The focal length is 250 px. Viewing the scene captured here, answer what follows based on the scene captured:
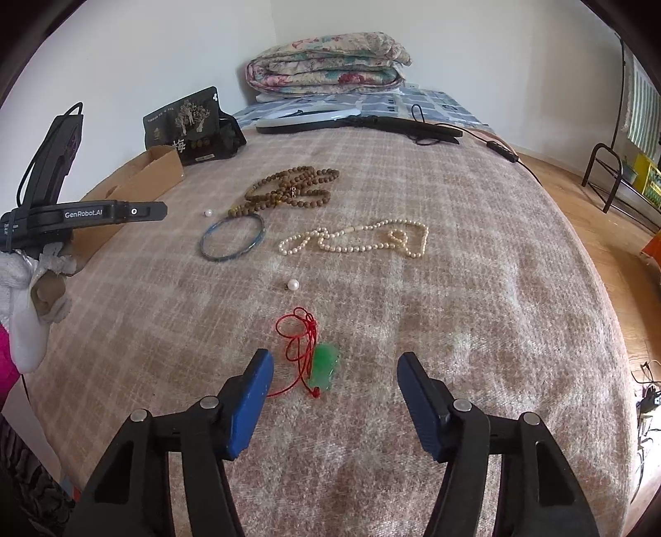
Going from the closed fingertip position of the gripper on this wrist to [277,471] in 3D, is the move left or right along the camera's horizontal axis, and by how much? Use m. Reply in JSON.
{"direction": "left", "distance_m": 0.030}

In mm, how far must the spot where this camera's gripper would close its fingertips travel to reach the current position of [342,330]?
32

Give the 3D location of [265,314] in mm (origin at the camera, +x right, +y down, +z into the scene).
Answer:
(-47, 20, 172)

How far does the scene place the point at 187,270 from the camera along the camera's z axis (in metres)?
0.210

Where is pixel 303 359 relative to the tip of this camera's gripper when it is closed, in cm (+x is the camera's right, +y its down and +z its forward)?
(-1.9, 0.8, 1.9)

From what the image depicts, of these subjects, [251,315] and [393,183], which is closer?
[251,315]

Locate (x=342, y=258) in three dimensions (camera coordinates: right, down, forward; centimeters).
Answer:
(0.8, -2.2, 20.0)

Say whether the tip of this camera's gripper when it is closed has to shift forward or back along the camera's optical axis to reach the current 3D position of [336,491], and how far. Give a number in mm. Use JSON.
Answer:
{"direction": "back", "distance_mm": 32}

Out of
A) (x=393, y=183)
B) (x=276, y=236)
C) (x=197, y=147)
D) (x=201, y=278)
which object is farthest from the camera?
(x=197, y=147)

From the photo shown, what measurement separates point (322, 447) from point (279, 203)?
23.0 centimetres

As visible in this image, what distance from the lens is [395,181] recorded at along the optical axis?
272 millimetres

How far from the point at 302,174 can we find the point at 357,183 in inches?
2.58

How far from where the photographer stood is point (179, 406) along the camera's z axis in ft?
0.429

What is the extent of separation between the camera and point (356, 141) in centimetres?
37.9

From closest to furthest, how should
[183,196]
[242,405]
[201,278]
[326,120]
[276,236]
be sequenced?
[242,405]
[201,278]
[276,236]
[183,196]
[326,120]

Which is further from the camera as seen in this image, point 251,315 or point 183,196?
point 183,196

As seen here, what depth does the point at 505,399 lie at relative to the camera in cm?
11.4

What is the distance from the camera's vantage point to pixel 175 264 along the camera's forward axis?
0.714 feet

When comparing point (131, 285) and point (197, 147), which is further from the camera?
point (197, 147)

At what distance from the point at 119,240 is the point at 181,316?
0.773 feet

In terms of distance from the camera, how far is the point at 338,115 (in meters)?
0.446

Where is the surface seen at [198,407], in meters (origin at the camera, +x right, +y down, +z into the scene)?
(-0.044, 0.040, 0.068)

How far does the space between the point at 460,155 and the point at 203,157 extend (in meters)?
0.463

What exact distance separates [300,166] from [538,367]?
33.6 cm

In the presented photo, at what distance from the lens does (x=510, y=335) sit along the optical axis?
140 millimetres

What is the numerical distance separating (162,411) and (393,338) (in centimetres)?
16.2

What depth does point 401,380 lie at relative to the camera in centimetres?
10.0
